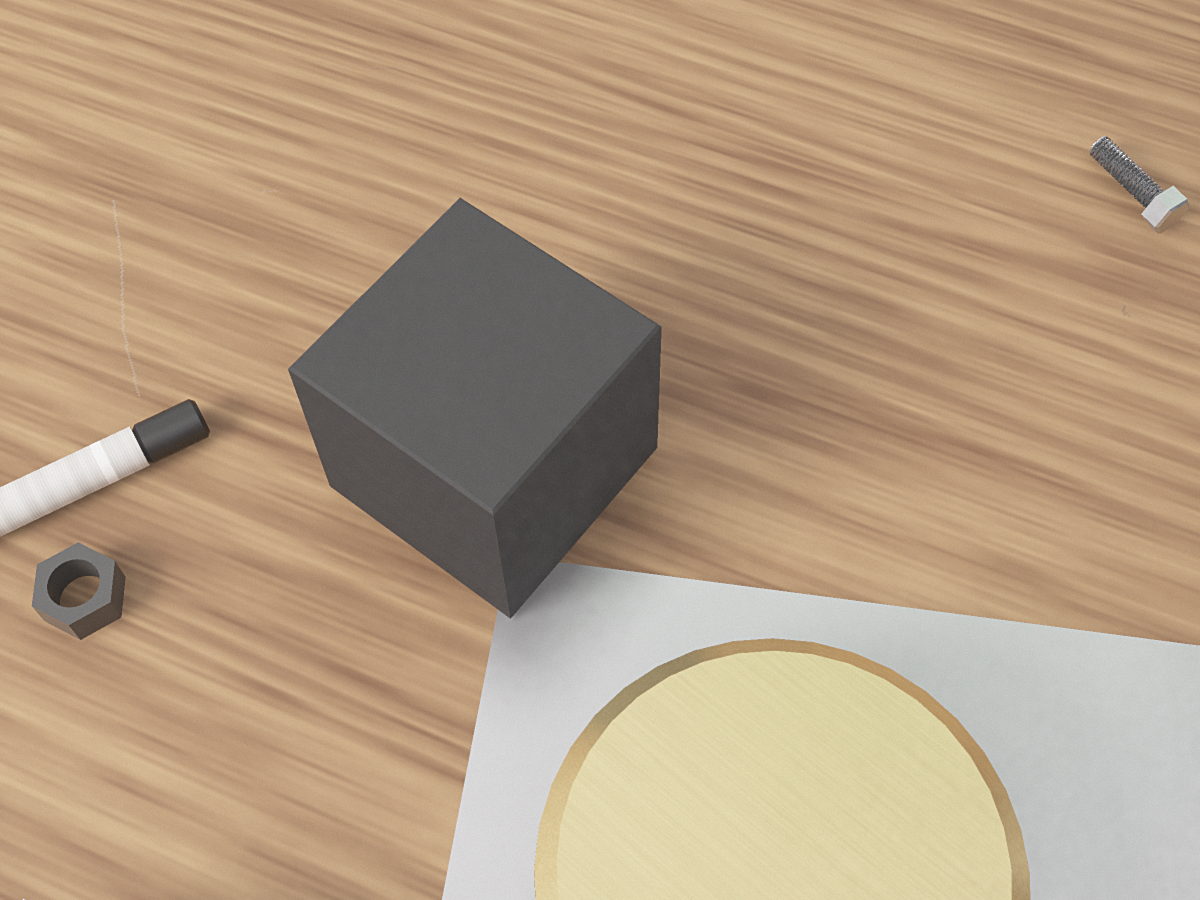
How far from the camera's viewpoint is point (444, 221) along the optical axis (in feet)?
1.05

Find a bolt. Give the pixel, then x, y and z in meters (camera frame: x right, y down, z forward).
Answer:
(1141,186), at (0.126, -0.061, 0.377)

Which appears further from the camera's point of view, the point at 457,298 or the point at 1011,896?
the point at 457,298

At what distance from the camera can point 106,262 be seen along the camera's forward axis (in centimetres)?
37.9

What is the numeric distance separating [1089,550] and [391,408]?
0.15 m

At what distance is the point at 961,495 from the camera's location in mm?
347

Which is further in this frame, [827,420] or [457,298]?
[827,420]

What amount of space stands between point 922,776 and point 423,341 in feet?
0.40

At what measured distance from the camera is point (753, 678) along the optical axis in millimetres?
290

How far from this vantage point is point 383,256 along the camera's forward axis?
379 mm

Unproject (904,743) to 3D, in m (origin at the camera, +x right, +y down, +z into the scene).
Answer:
(0.053, 0.052, 0.284)

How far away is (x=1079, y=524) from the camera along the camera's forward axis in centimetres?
34.4

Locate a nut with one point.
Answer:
(67, 572)

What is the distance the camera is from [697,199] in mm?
385

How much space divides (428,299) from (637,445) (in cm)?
5.7

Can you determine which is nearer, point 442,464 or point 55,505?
point 442,464

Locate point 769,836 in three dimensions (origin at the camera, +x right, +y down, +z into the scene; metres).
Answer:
(0.029, 0.066, 0.277)

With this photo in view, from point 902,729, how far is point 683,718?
3.9 cm

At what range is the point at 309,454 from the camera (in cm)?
35.4
